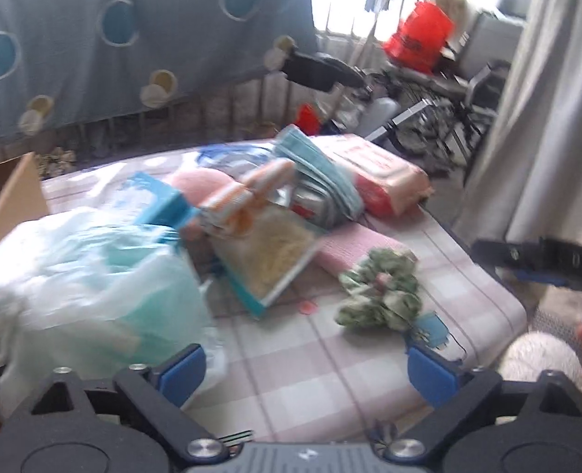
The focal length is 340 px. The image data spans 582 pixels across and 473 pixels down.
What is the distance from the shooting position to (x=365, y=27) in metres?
1.501

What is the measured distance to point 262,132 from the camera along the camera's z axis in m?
1.411

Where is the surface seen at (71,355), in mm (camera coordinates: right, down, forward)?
(-124, 63, 156)

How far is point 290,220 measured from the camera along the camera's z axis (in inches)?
14.62

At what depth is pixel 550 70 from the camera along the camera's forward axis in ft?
2.258

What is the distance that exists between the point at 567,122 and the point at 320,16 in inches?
47.12

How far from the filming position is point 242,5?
121.9 centimetres

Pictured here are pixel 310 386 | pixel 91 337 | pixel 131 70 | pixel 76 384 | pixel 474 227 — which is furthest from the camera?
pixel 131 70

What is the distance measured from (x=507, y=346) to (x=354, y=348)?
18.1 centimetres

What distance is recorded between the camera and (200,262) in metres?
0.367

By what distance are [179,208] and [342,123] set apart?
4.499 feet

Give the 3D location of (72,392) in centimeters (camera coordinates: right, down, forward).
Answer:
(-5.9, 4.0, 7.2)

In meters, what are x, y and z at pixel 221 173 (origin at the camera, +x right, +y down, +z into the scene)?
(-0.079, -0.072, 0.387)

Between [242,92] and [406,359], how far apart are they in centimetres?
150.9

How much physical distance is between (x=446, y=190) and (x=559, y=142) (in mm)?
638

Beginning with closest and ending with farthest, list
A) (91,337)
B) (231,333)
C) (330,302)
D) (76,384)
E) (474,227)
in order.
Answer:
(76,384)
(91,337)
(231,333)
(330,302)
(474,227)

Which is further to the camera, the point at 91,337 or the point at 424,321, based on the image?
the point at 424,321

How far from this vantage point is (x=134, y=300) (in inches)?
6.72

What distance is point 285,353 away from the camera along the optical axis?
28.8 centimetres

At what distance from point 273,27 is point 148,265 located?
1.487 meters

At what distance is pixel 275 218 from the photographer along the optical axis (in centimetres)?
36.4

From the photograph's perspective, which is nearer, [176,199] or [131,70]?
[176,199]

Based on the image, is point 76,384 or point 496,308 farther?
point 496,308
